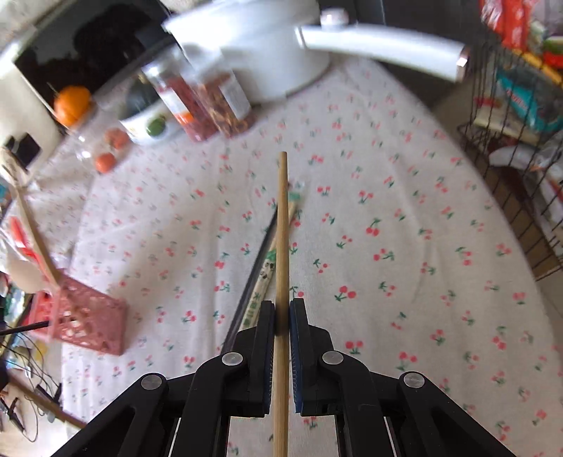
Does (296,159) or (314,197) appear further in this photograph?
(296,159)

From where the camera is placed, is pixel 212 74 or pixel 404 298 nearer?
pixel 404 298

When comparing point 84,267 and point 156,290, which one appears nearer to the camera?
point 156,290

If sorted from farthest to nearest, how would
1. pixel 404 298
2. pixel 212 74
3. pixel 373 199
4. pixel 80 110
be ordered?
pixel 80 110 → pixel 212 74 → pixel 373 199 → pixel 404 298

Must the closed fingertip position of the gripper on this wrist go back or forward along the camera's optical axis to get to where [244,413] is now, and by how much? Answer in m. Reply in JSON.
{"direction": "back", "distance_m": 0.063}

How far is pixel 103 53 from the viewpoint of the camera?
0.397 m

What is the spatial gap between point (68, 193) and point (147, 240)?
0.474 metres

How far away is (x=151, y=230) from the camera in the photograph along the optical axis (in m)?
0.315

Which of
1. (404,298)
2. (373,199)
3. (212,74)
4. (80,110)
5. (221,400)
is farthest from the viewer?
(80,110)

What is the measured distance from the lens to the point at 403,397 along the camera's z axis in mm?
61

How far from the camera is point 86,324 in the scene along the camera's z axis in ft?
0.675

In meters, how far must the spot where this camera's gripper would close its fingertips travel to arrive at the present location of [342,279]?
0.099

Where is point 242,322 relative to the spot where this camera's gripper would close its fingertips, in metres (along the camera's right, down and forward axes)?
(-0.036, 0.039, 0.089)

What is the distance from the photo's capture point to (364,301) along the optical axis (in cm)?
20.0

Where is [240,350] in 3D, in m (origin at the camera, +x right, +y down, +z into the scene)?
(-0.016, 0.042, 0.089)

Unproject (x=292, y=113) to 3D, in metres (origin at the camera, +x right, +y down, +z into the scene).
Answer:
(0.014, -0.172, 0.337)

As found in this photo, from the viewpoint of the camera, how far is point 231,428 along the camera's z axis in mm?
176

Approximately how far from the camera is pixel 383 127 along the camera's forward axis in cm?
28.0

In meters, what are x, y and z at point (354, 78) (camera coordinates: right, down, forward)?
(0.111, -0.244, 0.340)

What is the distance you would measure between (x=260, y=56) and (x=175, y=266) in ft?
0.932

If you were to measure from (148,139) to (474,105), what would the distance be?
566 mm

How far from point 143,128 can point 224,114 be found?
6.29 inches

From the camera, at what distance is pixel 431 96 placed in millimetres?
625

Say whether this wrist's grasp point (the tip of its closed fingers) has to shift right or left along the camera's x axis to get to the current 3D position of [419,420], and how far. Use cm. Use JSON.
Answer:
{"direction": "right", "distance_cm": 3.5}

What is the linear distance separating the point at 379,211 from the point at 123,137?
0.519 metres

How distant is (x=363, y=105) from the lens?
1.008ft

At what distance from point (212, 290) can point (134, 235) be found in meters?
0.166
